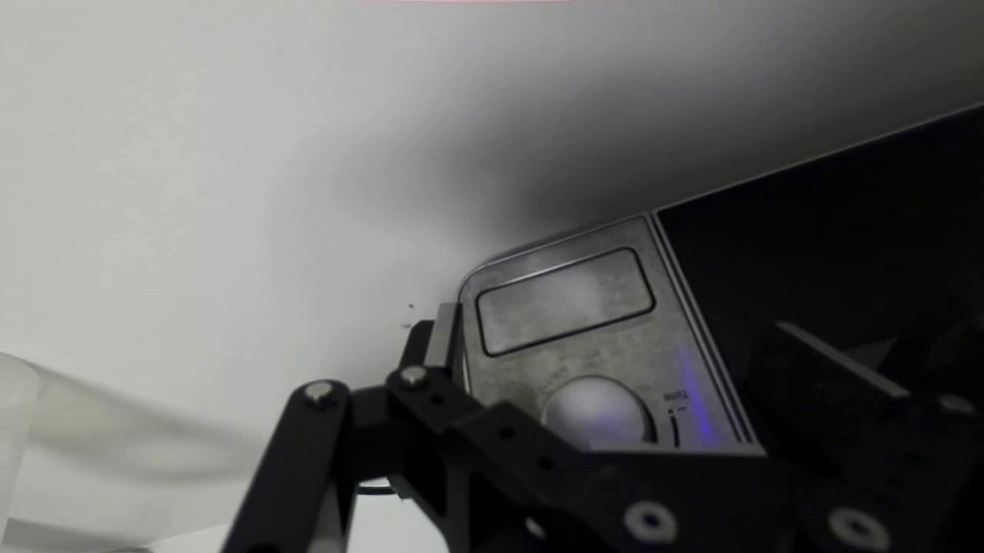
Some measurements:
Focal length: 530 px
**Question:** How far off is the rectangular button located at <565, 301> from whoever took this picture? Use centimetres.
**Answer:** 18.3 centimetres

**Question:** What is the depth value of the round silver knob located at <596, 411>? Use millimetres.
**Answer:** 149 millimetres

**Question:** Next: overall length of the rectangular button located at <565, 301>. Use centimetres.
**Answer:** 5.9 centimetres

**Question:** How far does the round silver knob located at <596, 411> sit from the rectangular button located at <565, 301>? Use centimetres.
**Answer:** 4.5 centimetres

